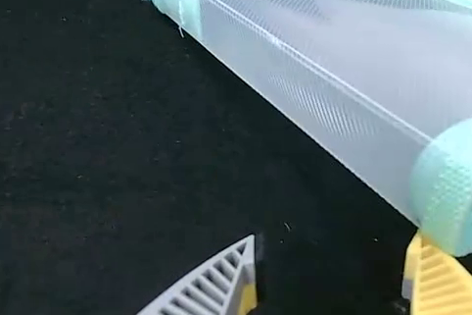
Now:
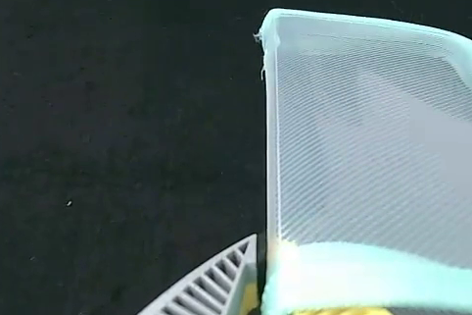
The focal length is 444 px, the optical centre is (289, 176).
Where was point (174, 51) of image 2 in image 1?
[22, 37]
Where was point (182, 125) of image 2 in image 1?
[31, 121]
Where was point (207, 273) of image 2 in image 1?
on the gripper
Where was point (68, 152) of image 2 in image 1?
out of view
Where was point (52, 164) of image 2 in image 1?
out of view
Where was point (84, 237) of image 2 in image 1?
out of view
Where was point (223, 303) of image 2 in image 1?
on the gripper
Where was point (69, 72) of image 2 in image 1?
out of view
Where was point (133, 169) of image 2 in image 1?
out of view
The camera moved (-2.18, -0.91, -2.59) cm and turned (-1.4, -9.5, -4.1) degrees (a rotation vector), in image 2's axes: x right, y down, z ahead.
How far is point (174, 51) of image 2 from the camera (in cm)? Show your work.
In image 1: (22, 37)
Lens distortion: small
With the camera's turn undone = (22, 37) rotated by (1.4, 9.5, 4.1) degrees = (122, 21)
Parallax in x = 122 - 174 = -52 px
Pixels from centre = 122 - 289 = -167 px
Depth = (focal length × move right - pixels from centre × move ahead) / parallax = (444 × (-2.18) - (-167) × (-2.59)) / (-52) = (-967.92 - 432.53) / (-52) = -1400.45 / (-52) = 26.9 cm
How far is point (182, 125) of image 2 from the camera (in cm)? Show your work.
In image 1: (31, 121)
Lens distortion: small
With the camera's turn undone = (31, 121) rotated by (1.4, 9.5, 4.1) degrees = (125, 100)
Parallax in x = 125 - 182 = -57 px
Pixels from centre = 125 - 289 = -164 px
Depth = (focal length × move right - pixels from centre × move ahead) / parallax = (444 × (-2.18) - (-164) × (-2.59)) / (-57) = (-967.92 - 424.76) / (-57) = -1392.68 / (-57) = 24.4 cm
